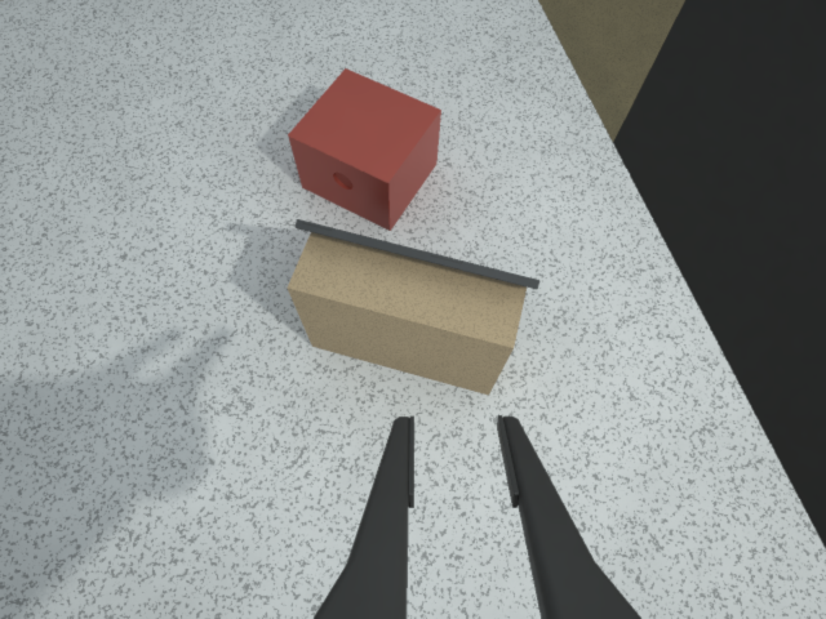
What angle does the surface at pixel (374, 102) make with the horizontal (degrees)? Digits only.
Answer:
0
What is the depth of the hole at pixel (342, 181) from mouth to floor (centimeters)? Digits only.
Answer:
0.3
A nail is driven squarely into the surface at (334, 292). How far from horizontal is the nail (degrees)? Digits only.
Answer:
89
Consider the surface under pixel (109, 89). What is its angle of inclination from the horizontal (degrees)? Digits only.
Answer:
0
